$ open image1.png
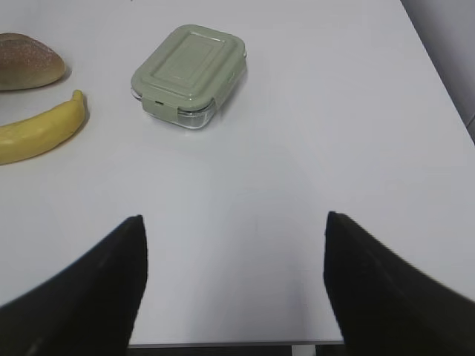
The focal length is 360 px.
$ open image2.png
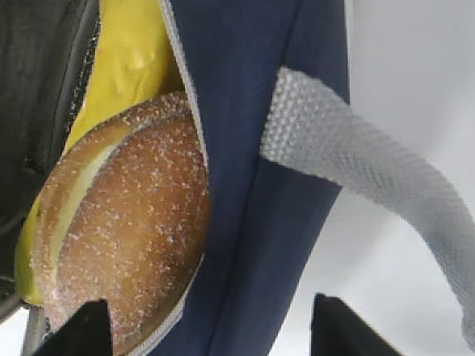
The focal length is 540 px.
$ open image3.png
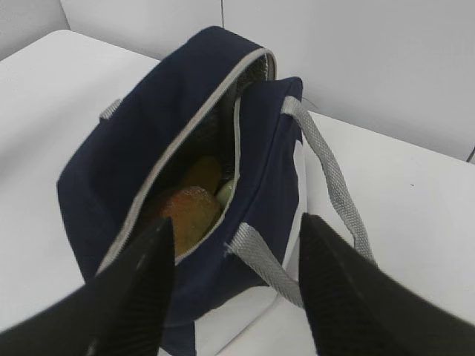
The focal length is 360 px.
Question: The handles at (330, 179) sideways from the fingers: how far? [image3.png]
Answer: Right 7.6cm.

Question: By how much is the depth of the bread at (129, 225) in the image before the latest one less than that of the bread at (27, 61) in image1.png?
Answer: 28.0cm.

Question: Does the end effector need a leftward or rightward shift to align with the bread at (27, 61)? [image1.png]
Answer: Left.

